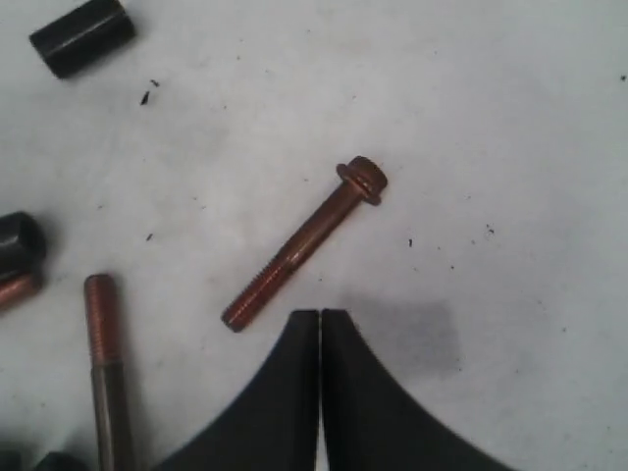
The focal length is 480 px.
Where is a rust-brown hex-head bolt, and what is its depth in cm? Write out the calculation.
Pixel: (365, 182)
Endpoints: (241, 293), (377, 167)
Apparent span = √((377 - 241)² + (293 - 167)²) = 185 px
Real span ≈ 6.9 cm
Distance = focal length × real span / apparent span = 480 × 6.9 / 185 = 17.9 cm
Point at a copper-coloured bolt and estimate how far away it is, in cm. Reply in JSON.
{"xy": [116, 455], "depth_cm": 15.0}
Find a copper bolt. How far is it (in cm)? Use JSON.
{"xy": [26, 285], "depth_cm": 16.3}
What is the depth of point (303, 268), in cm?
17.8
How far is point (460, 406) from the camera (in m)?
0.170
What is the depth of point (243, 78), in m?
0.194
